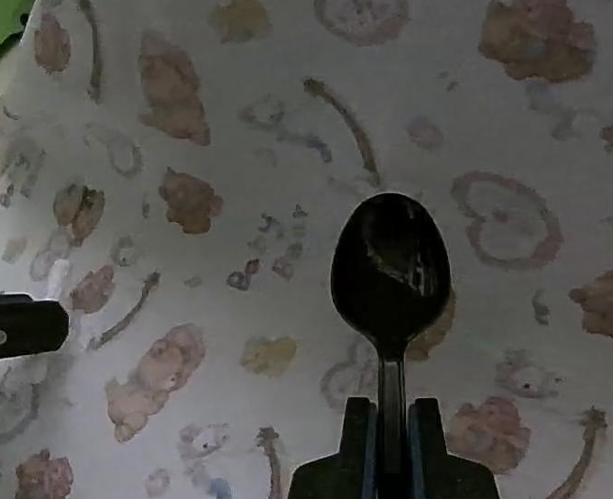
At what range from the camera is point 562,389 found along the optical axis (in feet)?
0.481

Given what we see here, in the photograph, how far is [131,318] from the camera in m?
0.216

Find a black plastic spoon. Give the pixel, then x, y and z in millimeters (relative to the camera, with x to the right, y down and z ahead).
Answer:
(389, 269), at (20, 5, 137)

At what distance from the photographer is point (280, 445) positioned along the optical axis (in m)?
0.167

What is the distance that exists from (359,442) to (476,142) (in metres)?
0.078

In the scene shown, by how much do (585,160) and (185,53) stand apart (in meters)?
0.115

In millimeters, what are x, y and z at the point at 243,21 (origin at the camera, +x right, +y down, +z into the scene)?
(-18, -59, 139)

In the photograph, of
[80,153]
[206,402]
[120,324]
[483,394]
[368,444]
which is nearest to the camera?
[368,444]

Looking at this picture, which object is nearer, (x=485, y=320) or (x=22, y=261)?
(x=485, y=320)

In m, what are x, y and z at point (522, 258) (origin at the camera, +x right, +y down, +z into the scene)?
(0.062, 0.002, 0.154)

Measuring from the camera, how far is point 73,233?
0.259 m

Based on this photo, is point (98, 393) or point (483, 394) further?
point (98, 393)

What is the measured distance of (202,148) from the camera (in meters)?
0.195

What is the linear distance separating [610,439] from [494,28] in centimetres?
11.3

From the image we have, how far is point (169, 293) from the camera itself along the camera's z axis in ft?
0.713

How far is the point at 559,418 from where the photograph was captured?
14.2 cm

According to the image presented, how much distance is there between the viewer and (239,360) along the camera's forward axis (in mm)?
190

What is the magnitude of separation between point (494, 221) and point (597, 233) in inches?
1.17
